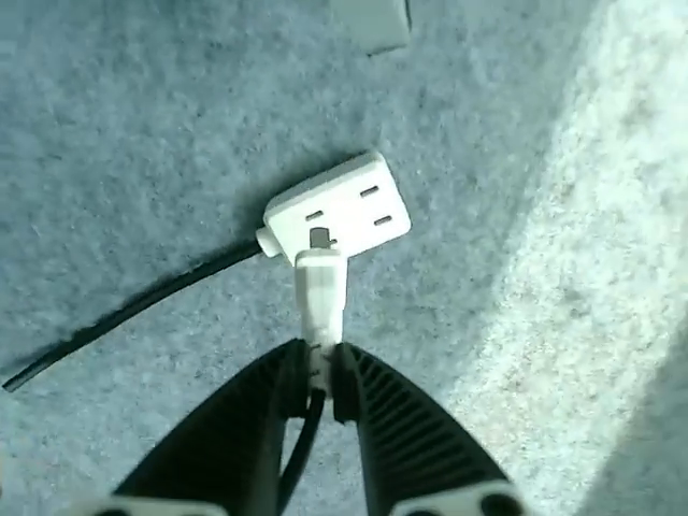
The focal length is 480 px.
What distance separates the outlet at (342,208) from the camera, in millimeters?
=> 172
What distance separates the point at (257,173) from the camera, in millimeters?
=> 184
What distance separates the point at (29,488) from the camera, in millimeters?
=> 241
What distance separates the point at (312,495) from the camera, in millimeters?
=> 248
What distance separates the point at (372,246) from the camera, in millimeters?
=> 179
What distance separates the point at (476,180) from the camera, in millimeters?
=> 188
